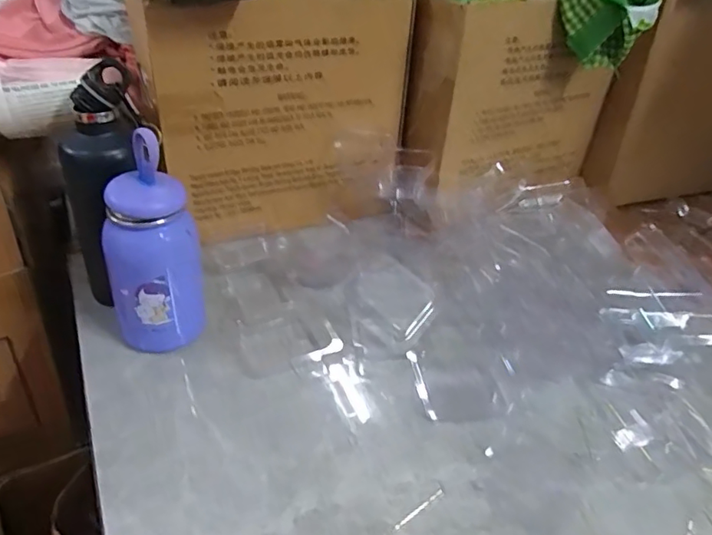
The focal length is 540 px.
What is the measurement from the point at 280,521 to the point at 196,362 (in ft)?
0.538

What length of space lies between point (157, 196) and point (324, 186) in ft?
0.878

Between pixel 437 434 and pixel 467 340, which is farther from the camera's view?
pixel 467 340

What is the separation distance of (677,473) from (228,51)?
53.0cm

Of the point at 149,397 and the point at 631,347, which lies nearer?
the point at 149,397

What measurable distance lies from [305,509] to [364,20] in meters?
0.459

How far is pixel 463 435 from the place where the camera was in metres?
0.439

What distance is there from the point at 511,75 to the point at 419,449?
42.1 centimetres

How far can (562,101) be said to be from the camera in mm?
680

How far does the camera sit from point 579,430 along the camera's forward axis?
455 mm

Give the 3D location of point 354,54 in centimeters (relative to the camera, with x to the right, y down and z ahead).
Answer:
(-0.1, -23.2, 57.2)

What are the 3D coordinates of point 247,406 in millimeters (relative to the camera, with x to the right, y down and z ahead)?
(-89, 113, 450)

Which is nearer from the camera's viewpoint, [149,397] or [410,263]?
[149,397]

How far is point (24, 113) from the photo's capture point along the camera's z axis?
1.507ft

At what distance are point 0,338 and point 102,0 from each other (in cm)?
40.9

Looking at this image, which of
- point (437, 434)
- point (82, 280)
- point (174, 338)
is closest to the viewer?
point (437, 434)

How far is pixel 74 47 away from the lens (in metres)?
0.612

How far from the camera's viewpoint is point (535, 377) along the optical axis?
49.6cm

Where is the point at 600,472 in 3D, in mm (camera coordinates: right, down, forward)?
(185, 154, 425)

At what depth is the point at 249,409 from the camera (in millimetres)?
447

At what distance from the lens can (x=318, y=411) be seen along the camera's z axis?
1.472ft

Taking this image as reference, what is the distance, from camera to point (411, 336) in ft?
1.690

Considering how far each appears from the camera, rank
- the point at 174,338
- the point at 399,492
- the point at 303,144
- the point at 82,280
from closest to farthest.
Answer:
the point at 399,492 → the point at 174,338 → the point at 82,280 → the point at 303,144
